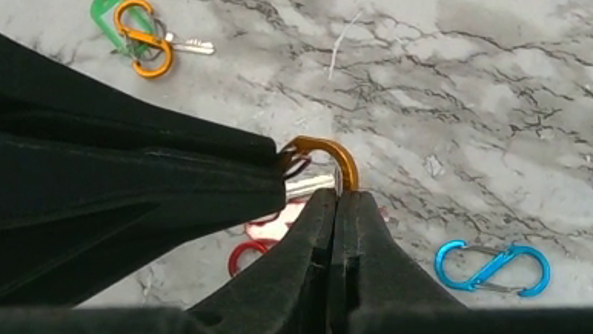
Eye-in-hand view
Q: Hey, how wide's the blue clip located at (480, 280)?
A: 1.8 centimetres
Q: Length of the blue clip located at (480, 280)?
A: 5.2 centimetres
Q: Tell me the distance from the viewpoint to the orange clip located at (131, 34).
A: 33.8 centimetres
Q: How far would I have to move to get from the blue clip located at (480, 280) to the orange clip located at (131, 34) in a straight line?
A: 22.9 centimetres
